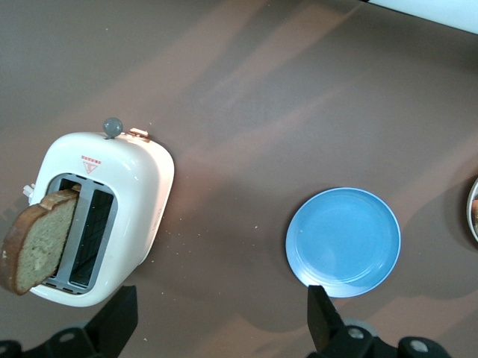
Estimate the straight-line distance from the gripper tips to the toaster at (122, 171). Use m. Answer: The fingertips are 0.236 metres from the toaster at (122, 171).
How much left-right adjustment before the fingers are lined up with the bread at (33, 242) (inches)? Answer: My estimate is 8.2 inches to the left.
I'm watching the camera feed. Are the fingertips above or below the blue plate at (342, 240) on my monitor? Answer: In the frame, the fingertips are below the blue plate at (342, 240).
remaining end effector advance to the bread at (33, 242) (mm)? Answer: Close to 136 millimetres.
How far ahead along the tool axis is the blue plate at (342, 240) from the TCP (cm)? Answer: 35.3 centimetres or so.
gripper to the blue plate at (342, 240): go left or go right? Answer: I'm going with right.
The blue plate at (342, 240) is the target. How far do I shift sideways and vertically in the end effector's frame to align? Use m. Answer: In the gripper's own frame, pointing the fingers straight at the blue plate at (342, 240) calls for a shift of 0.192 metres to the right and 0.075 metres down.
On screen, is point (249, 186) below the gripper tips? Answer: No.
